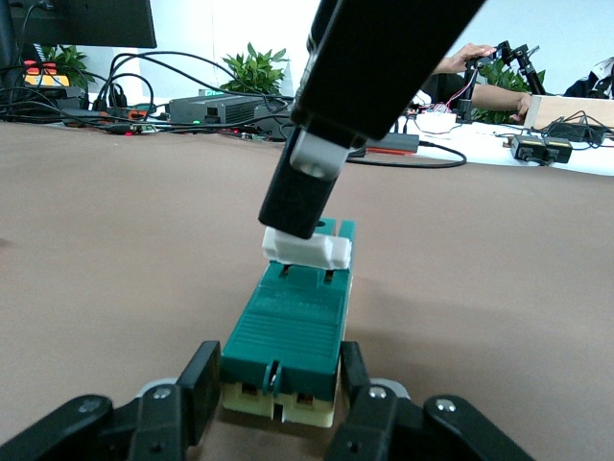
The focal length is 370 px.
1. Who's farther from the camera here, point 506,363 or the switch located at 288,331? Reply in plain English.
Point 506,363, I'd say.
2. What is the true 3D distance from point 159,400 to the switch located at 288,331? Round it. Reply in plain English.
I get 6 centimetres.
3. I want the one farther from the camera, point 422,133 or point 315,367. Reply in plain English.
Point 422,133, by depth.
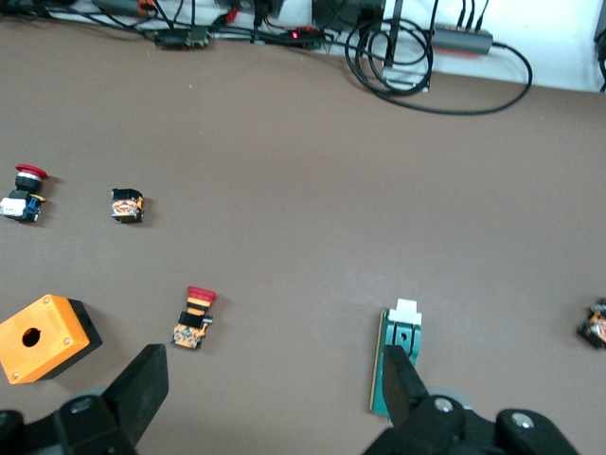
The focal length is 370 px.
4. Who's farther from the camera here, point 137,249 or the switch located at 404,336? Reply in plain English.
Point 137,249, I'd say.
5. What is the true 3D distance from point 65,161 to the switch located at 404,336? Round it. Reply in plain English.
I get 56 centimetres.
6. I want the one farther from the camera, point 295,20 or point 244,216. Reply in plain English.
Point 295,20, by depth.
